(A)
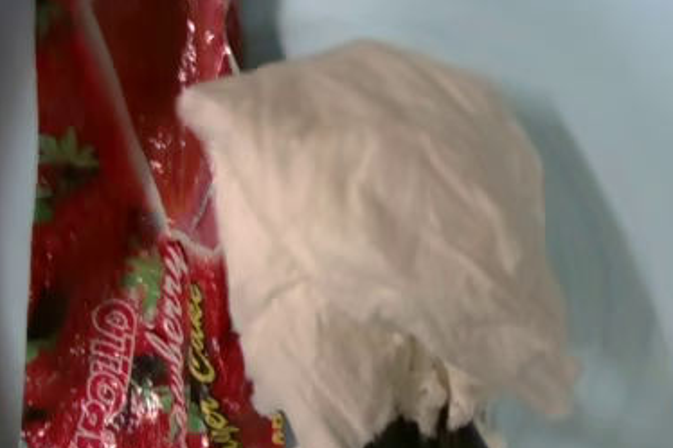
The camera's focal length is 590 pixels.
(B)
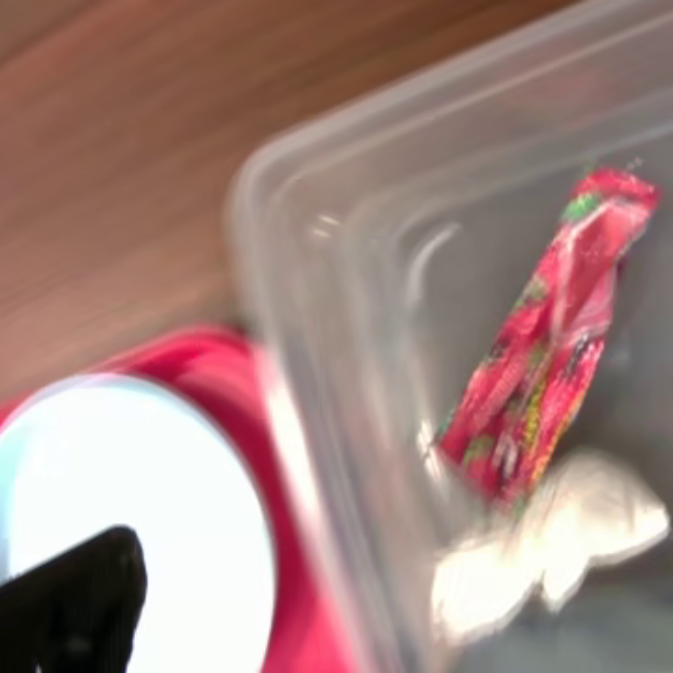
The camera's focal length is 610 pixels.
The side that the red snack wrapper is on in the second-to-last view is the left.
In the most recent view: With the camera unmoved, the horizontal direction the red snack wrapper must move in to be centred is left.
